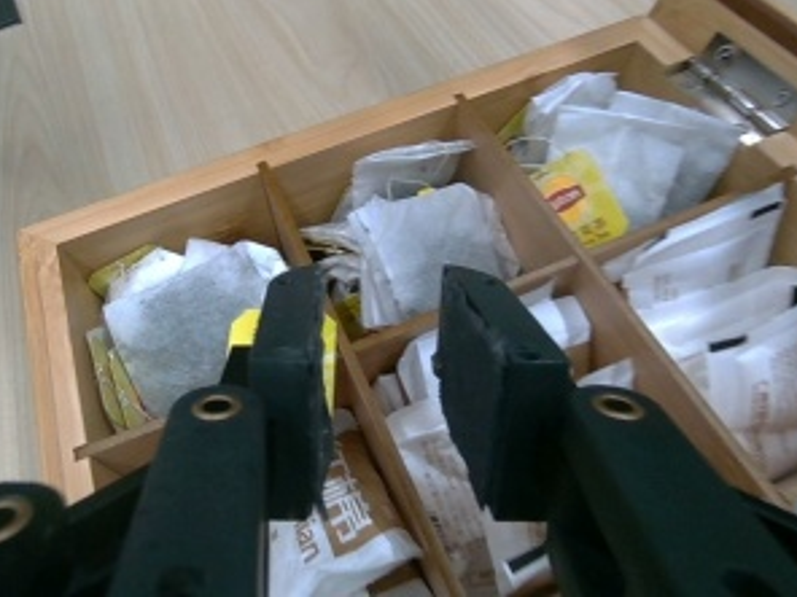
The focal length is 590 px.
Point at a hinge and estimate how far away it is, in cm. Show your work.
Location: (733, 84)
Opposite edges: (695, 57), (787, 127)
Span in pixels = √((787 − 695)² + (127 − 57)²) = 116 px
Actual span ≈ 3.7 cm
Depth = focal length × actual span / span in pixels = 590 × 3.7 / 116 = 18.8 cm
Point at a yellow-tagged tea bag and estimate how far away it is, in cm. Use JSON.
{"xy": [572, 184], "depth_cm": 18.4}
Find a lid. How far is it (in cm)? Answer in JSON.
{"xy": [782, 12], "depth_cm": 17.7}
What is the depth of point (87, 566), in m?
0.063
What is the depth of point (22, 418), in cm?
22.9
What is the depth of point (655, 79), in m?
0.197
